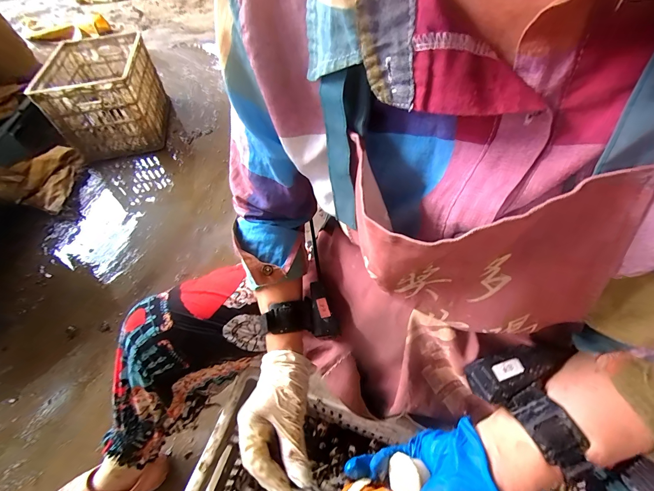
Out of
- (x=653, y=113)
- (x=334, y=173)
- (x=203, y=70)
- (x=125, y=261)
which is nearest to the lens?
(x=653, y=113)

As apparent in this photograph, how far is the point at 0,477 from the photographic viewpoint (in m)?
0.669

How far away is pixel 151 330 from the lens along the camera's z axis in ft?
1.409

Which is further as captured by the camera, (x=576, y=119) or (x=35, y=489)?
(x=35, y=489)

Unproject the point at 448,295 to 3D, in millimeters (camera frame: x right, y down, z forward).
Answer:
(87, 36, 219)

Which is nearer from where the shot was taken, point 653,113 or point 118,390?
point 653,113

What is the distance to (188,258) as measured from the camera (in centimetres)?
96.7

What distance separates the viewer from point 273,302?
0.359 meters

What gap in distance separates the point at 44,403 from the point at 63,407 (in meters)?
0.051

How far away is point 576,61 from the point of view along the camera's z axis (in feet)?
0.433

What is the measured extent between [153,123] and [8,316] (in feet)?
2.770

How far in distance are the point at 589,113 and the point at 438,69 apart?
0.237ft

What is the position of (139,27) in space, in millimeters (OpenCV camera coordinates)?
(-1231, -1427, 2007)

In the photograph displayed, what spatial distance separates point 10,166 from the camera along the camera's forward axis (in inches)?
47.22

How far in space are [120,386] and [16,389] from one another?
24.91 inches

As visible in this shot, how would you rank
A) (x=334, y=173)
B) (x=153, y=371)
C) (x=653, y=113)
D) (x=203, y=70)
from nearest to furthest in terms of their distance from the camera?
(x=653, y=113) → (x=334, y=173) → (x=153, y=371) → (x=203, y=70)

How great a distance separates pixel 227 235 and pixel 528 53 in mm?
1023

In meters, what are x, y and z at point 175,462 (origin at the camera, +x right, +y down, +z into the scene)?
(-0.327, 0.469, 0.662)

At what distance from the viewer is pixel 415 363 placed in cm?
32.9

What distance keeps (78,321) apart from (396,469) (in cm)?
102.4

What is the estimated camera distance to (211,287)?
0.457 meters

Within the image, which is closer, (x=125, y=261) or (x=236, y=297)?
(x=236, y=297)

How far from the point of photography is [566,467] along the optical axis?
9.08 inches
